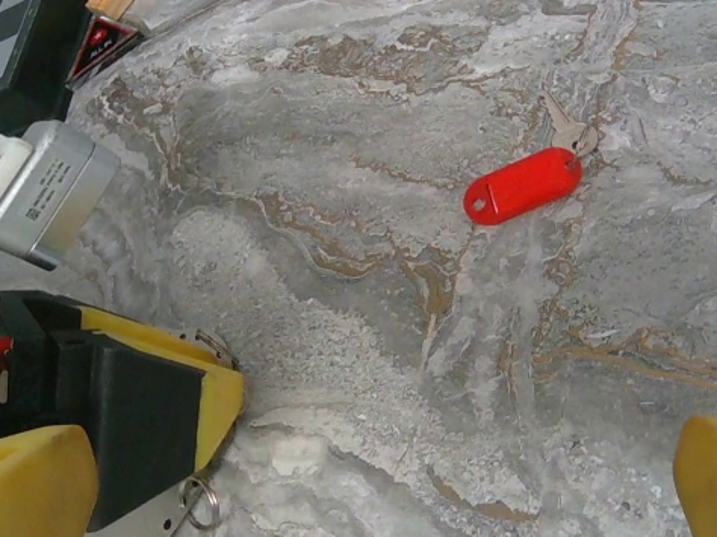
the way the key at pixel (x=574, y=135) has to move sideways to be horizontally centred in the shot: left.
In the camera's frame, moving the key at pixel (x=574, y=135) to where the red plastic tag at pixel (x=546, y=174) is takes 1.4cm left, 1.7cm down and 0.9cm back.
